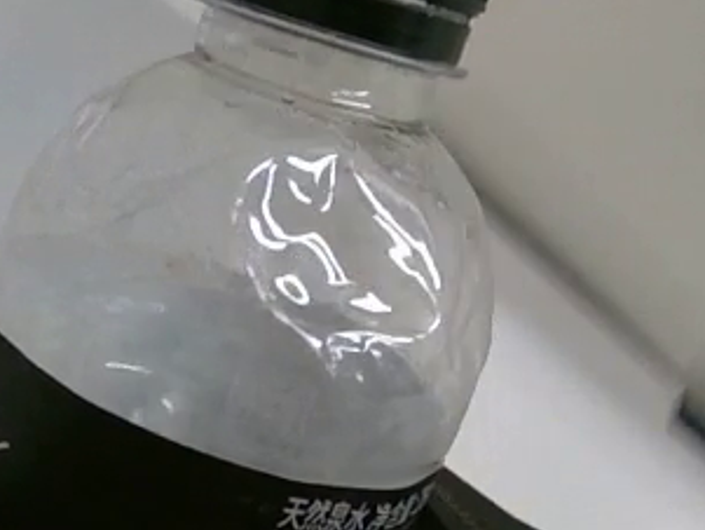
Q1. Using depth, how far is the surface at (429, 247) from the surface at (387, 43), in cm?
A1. Roughly 2.2 cm in a straight line.

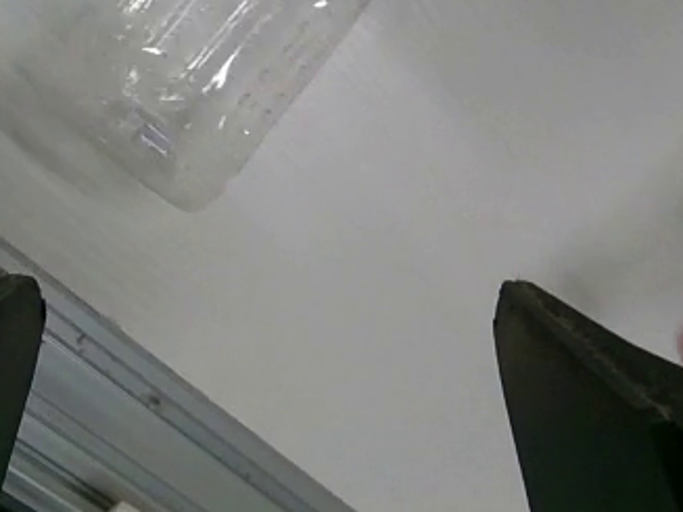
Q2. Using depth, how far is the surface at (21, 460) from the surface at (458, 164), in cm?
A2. Roughly 20.2 cm in a straight line.

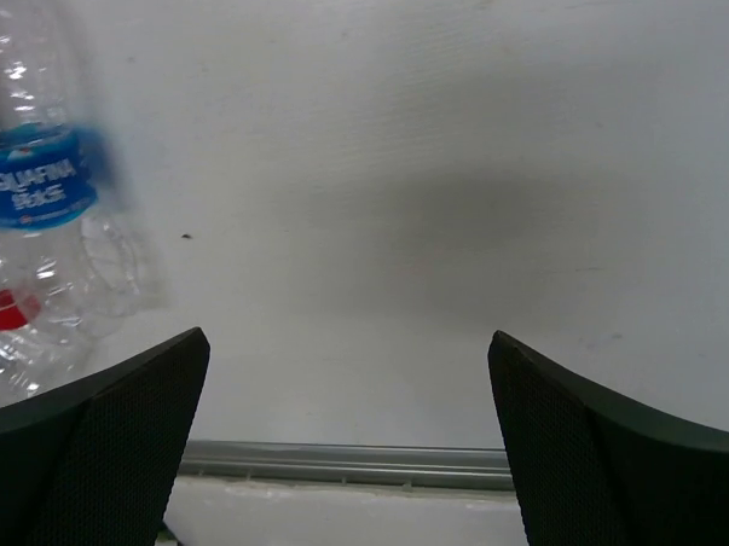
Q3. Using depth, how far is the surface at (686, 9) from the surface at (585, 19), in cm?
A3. Roughly 3.8 cm in a straight line.

